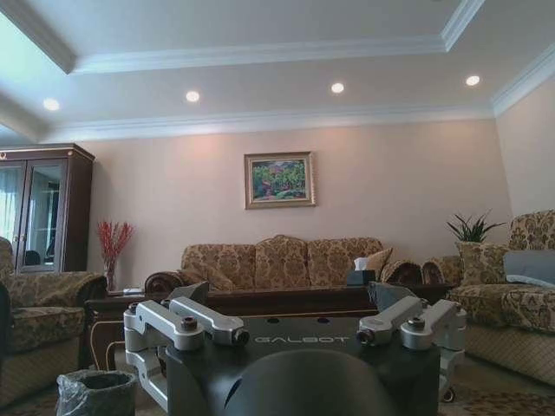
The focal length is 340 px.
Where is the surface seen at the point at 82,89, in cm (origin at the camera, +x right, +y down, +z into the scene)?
(-190.1, -121.0, 335.1)

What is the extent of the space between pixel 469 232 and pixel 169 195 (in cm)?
320.2

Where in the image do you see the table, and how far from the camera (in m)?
(260, 301), 1.513 m

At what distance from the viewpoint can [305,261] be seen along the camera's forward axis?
334.4 centimetres

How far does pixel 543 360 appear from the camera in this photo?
1.50 m

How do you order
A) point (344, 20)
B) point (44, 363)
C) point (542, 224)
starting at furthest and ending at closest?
point (344, 20) → point (542, 224) → point (44, 363)

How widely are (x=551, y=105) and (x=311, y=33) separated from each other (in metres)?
2.35

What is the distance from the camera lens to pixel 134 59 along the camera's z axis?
3028mm

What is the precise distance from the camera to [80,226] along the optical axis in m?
3.60

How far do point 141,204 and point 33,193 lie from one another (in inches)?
41.58

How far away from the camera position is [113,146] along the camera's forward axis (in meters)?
3.96

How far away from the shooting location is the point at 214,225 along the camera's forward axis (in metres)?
3.74

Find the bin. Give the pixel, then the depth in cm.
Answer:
(95, 391), 98.4 cm

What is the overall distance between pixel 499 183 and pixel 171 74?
3663mm

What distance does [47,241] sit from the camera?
3.39 meters

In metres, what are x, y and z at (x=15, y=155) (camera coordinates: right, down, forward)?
(-2.690, -0.575, 3.493)

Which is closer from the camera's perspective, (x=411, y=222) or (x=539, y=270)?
(x=539, y=270)

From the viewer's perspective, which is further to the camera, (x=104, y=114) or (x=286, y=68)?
(x=104, y=114)

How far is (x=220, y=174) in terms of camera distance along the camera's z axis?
385.4cm
